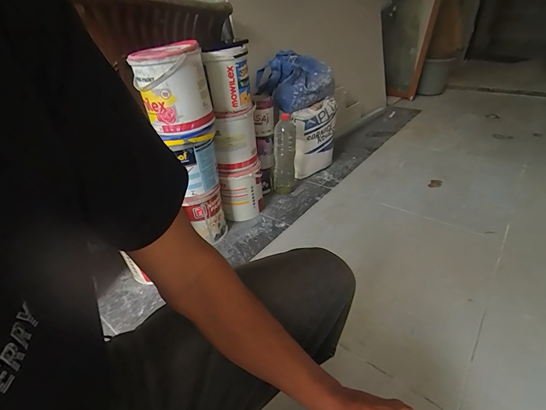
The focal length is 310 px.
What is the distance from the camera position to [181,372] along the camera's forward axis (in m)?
0.34

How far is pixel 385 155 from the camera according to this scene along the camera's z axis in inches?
62.63

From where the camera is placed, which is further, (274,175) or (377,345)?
(274,175)

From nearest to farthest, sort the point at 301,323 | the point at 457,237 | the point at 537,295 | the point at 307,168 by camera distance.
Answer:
the point at 301,323 < the point at 537,295 < the point at 457,237 < the point at 307,168

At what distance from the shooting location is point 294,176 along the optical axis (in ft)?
4.29

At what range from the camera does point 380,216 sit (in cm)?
110.6

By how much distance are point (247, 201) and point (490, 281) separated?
76.1 centimetres

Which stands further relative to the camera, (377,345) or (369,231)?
(369,231)

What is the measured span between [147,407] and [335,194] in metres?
1.04

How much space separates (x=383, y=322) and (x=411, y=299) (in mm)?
132

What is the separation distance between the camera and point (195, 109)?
0.83 metres

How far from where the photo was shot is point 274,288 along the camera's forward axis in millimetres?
448

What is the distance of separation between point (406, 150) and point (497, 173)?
411 mm

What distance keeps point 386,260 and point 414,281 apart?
9.8 cm

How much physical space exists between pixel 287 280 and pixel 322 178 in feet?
3.17

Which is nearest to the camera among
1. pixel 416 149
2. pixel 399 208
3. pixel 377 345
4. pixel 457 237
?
pixel 377 345

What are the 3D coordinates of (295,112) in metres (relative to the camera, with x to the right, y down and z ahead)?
(0.089, -0.368, 1.210)

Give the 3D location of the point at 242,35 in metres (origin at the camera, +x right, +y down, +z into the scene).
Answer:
(-0.141, -0.783, 1.414)

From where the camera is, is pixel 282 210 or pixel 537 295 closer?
pixel 537 295

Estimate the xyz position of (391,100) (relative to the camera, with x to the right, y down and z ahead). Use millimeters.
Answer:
(923, -813, 2377)

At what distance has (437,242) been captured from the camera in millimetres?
955

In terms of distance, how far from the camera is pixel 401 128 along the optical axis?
174.0cm

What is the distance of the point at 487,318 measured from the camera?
77.3 centimetres
